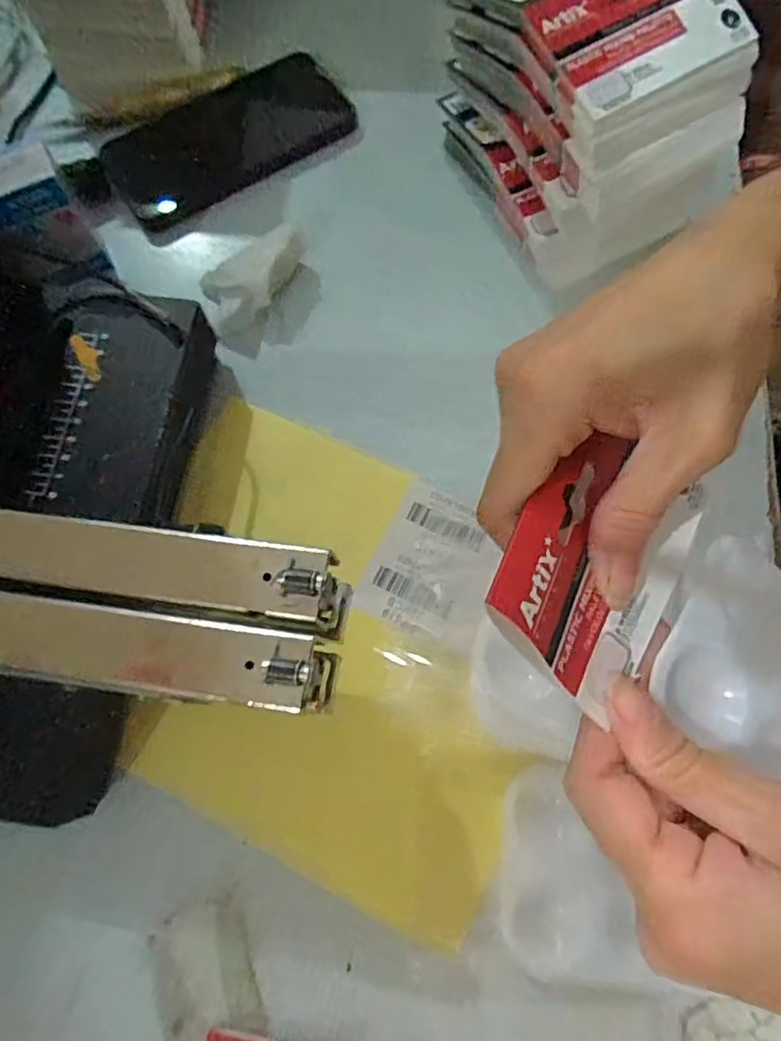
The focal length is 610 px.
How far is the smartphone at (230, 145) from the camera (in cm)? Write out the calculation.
Edges: (117, 198), (335, 83)
Real span across the line of sight ≈ 16.8 cm
Span in the image = √((335 − 117)² + (198 − 83)²) = 246 px
Distance from the camera = focal length × real span ÷ span in the image = 610 × 16.8 ÷ 246 = 41.7 cm
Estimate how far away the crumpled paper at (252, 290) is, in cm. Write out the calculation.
Edges: (289, 225), (227, 347)
Real span across the line of sight ≈ 8.3 cm
Span in the image = √((289 − 227)² + (347 − 225)²) = 137 px
Distance from the camera = focal length × real span ÷ span in the image = 610 × 8.3 ÷ 137 = 37.0 cm
